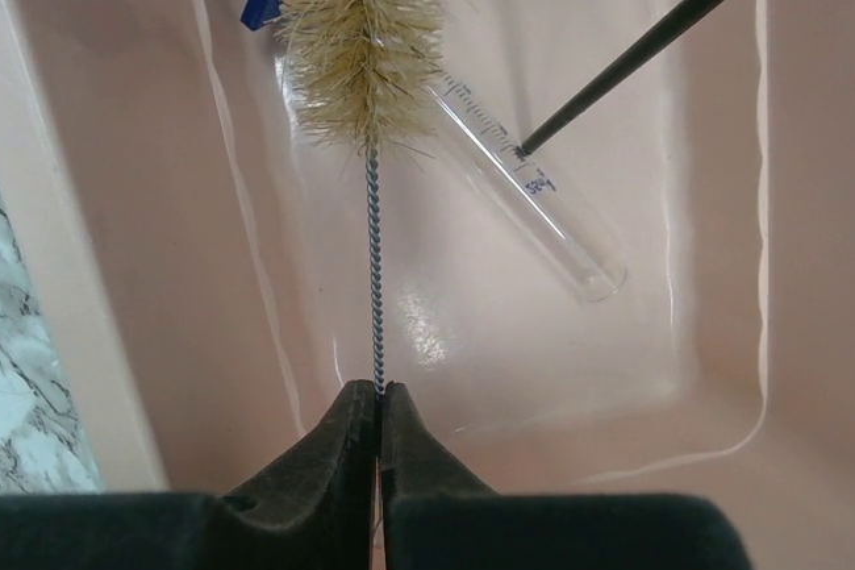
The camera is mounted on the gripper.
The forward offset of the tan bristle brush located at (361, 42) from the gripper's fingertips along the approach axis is 0.7 centimetres.
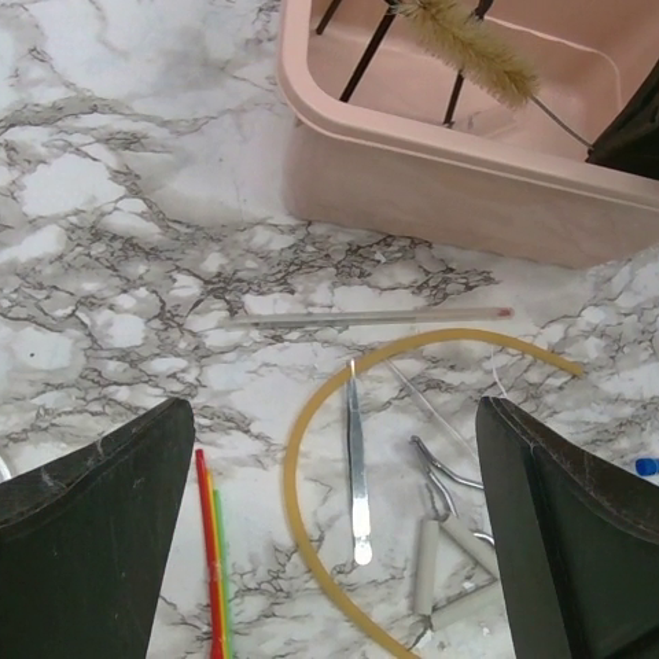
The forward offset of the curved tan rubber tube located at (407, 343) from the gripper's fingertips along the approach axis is 17.0 centimetres.
